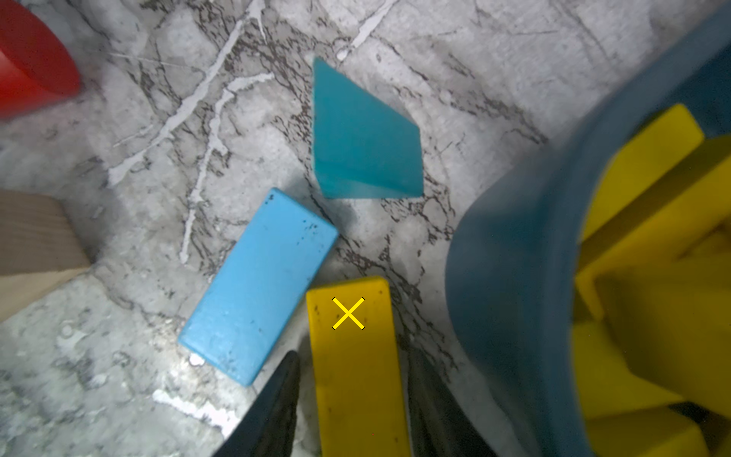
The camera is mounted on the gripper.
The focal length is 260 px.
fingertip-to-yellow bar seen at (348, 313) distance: 23 mm.
